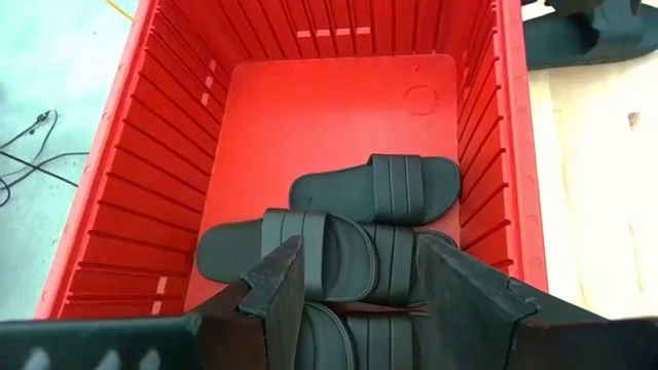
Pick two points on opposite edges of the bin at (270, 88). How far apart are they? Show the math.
Actual size ~ 43.2 cm
Opposite edges: (88, 160), (531, 138)
Size in pixels = sqrt((531 - 88)**2 + (160 - 138)**2) = 444 px
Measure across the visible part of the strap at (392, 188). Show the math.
Actual size ~ 6.2 cm
Opposite edges: (374, 190), (422, 187)
Size in pixels = sqrt((422 - 374)**2 + (190 - 187)**2) = 48 px
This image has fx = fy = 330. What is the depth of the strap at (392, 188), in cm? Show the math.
Depth = focal length * actual size / size in pixels = 330 * 6.2 / 48 = 42.6 cm
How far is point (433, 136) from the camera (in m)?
0.50
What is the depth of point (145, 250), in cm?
40.9
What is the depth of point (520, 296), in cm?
6.5
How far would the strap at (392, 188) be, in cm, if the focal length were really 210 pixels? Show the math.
Depth = focal length * actual size / size in pixels = 210 * 6.2 / 48 = 27.1 cm
